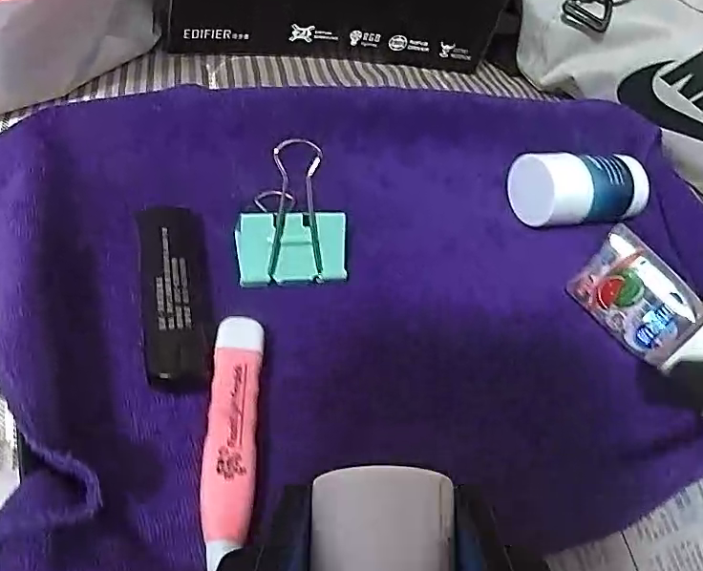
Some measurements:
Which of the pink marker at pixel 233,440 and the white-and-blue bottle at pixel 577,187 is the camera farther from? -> The white-and-blue bottle.
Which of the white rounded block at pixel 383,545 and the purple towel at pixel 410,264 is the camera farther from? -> The purple towel.
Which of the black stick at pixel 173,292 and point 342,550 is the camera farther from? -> The black stick at pixel 173,292.
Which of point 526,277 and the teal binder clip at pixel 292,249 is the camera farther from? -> Point 526,277.
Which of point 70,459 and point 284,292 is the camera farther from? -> Point 284,292.
